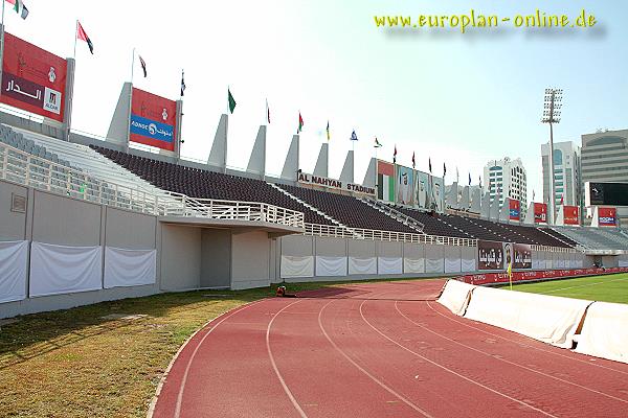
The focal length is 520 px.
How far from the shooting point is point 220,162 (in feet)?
164

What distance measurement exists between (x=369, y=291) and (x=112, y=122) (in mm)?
24238

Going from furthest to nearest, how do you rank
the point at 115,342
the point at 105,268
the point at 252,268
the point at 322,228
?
the point at 322,228
the point at 252,268
the point at 105,268
the point at 115,342

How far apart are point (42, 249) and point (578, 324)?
1543 centimetres

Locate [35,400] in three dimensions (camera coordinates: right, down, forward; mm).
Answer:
(-3812, 2625, 7039)

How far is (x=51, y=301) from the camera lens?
1606 cm

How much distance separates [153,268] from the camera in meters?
23.5

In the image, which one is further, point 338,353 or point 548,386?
point 338,353

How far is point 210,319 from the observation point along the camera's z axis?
16703 millimetres

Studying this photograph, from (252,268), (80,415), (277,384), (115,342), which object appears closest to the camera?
(80,415)

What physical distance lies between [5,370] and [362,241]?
3672 cm

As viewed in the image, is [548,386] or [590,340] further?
[590,340]

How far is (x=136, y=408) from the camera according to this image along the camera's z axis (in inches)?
279

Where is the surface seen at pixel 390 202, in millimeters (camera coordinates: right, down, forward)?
(10848, -959, 72625)

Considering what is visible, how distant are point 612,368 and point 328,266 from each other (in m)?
29.2

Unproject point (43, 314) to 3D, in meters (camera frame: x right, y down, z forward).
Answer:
(-7.90, 3.07, 15.05)

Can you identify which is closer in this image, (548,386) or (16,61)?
(548,386)

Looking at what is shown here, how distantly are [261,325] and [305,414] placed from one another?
8.94m

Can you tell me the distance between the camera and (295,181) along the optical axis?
58.6 m

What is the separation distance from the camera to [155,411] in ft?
23.3

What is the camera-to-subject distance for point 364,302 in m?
24.8

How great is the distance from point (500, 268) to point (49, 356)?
62993mm

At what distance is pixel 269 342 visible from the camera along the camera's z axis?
43.1 ft
